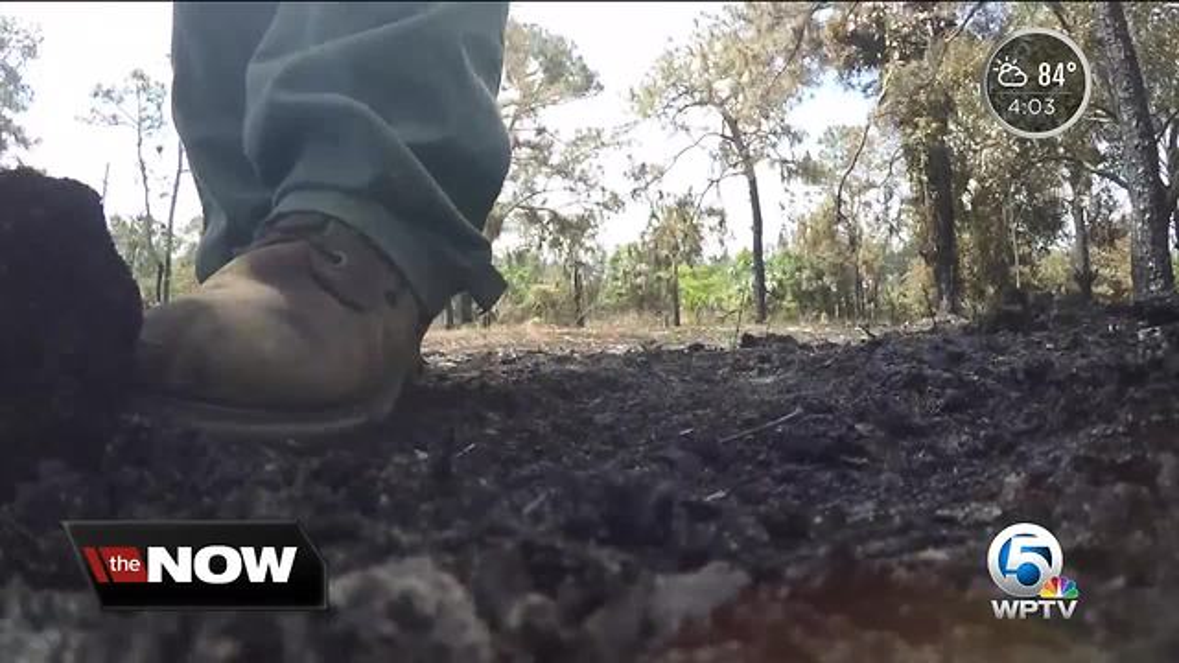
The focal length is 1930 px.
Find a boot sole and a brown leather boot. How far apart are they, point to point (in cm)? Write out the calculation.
Boot sole: pixel (271, 417), depth ≈ 128.2 cm
Brown leather boot: pixel (286, 339), depth ≈ 129.8 cm
Offset in the image plane ≈ 5.2 cm
Depth offset = 129.8 - 128.2 = 1.6 cm
Total distance = sqrt(offset in the image plane^2 + depth offset^2) = sqrt(5.2^2 + 1.6^2) = 5.4 cm
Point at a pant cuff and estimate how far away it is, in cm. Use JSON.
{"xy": [404, 249], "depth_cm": 135.8}
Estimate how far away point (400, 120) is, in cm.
136.0
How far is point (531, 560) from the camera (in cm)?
120.4
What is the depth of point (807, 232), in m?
1.419
